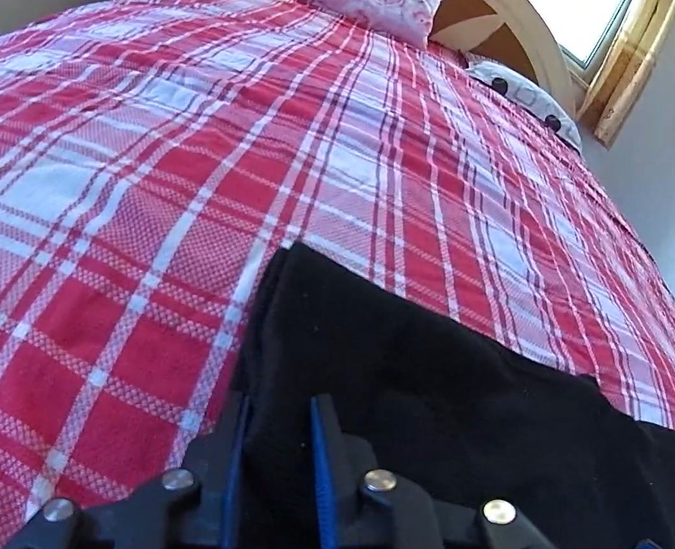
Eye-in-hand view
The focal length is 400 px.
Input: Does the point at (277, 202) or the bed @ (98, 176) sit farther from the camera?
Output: The more distant is the point at (277, 202).
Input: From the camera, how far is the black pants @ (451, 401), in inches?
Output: 6.6 in or so.
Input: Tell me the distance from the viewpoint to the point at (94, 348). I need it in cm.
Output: The point at (94, 348) sits about 13.1 cm away.
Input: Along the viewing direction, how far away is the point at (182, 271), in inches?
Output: Depth: 6.7 in.
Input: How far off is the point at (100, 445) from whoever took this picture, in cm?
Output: Around 10.9 cm.
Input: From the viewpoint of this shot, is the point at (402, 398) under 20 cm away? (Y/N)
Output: Y
